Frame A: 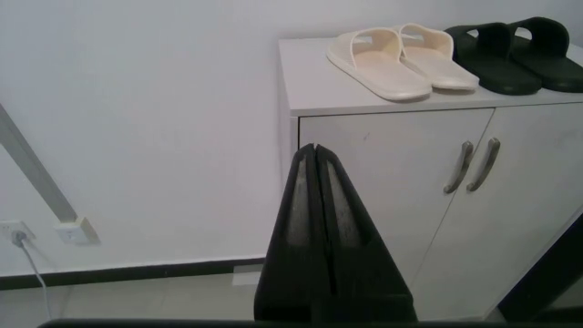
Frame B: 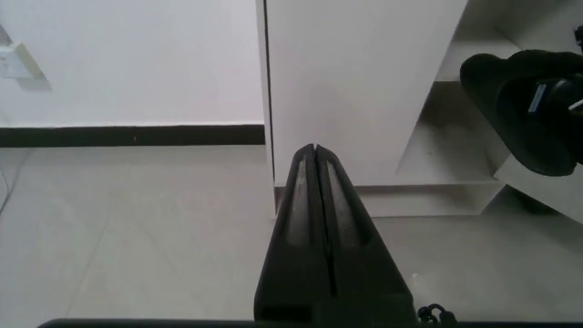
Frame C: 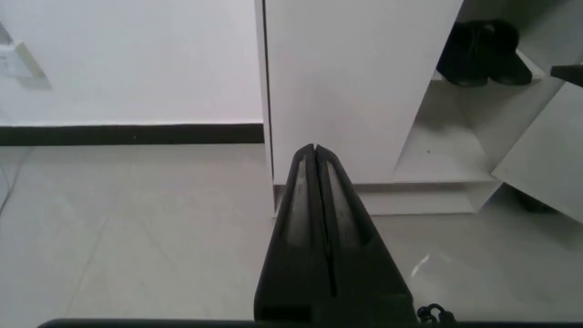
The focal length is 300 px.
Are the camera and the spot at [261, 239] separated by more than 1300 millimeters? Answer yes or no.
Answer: No
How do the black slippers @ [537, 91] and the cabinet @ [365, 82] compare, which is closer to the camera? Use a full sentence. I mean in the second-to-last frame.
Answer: Checking the black slippers @ [537, 91] against the cabinet @ [365, 82], the one with less depth is the black slippers.
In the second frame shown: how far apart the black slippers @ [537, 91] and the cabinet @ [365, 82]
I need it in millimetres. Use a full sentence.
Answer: Measured in 3D, the distance from the black slippers @ [537, 91] to the cabinet @ [365, 82] is 183 millimeters.
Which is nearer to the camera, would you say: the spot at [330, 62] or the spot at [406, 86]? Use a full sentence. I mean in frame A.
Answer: Of the two, the spot at [330, 62] and the spot at [406, 86], the one nearest the camera is the spot at [406, 86].
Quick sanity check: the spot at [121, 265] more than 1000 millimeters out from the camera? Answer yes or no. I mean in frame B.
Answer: No
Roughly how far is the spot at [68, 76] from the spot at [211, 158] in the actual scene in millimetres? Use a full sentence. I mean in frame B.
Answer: The segment joining the spot at [68, 76] and the spot at [211, 158] has a length of 340 millimeters.
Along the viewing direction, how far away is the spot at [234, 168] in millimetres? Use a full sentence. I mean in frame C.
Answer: The distance between the lens and the spot at [234, 168] is 709 millimeters.
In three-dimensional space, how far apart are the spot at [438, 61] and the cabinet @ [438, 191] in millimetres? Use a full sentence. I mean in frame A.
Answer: The distance from the spot at [438, 61] to the cabinet @ [438, 191] is 170 millimeters.
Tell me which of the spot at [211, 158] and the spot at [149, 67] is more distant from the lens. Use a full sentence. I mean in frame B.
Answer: Given the spot at [211, 158] and the spot at [149, 67], the farther one from the lens is the spot at [211, 158].
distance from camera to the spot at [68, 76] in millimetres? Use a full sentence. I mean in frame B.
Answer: The estimated depth of the spot at [68, 76] from the camera is 611 millimeters.
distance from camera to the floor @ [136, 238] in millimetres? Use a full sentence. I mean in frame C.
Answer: Along the camera's viewing axis, the floor @ [136, 238] is 605 millimeters out.
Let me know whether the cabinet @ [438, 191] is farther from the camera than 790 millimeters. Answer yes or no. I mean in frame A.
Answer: No
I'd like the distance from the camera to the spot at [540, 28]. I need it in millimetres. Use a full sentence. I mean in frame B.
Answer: The camera sees the spot at [540, 28] at a depth of 456 millimeters.
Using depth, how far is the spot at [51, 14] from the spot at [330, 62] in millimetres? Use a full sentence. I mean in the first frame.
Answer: In the real scene, the spot at [51, 14] and the spot at [330, 62] are separated by 431 millimeters, point to point.
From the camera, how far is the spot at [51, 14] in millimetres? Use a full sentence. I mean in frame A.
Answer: The picture puts the spot at [51, 14] at a depth of 445 millimeters.
